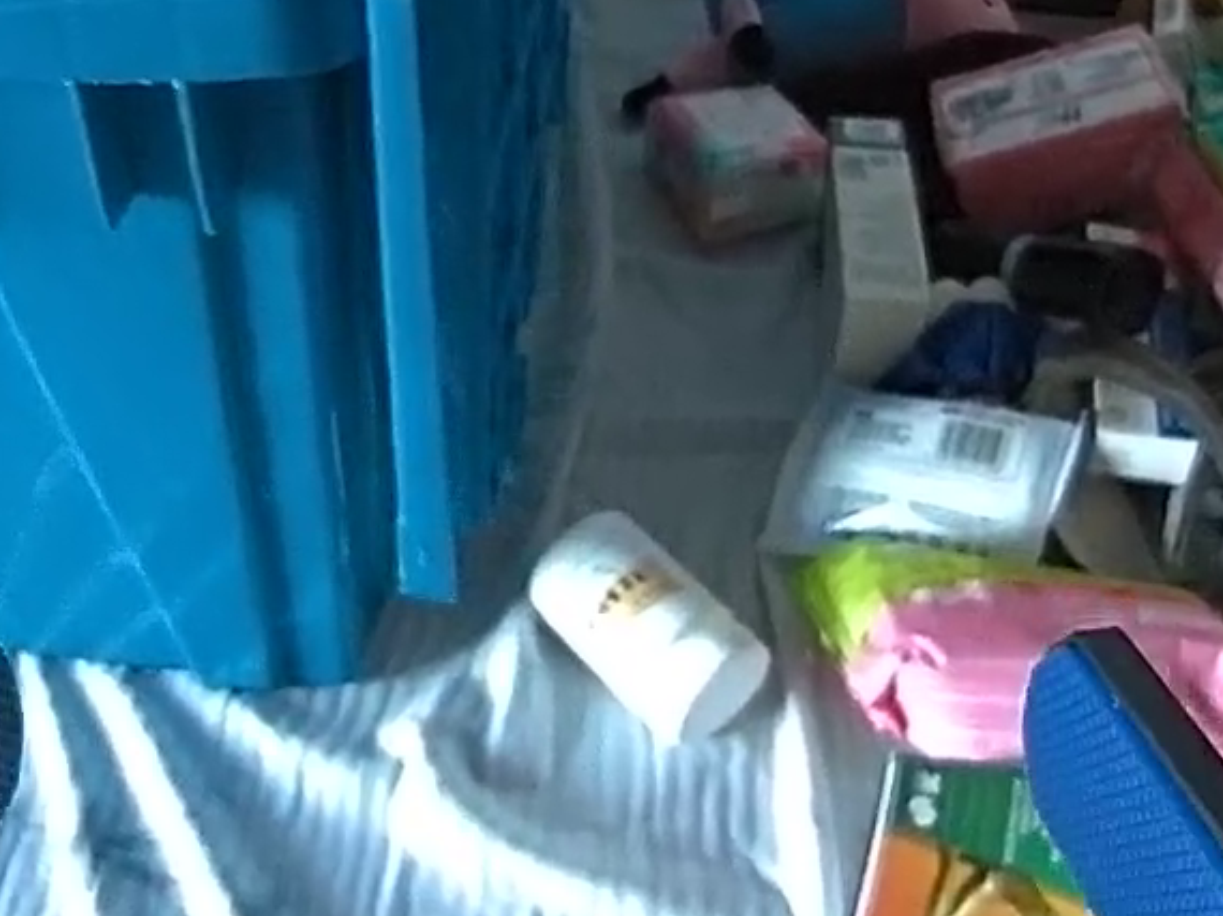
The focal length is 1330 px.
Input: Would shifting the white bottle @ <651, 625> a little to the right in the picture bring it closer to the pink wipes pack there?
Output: Yes
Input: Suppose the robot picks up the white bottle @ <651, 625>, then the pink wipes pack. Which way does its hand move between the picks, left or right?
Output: Right
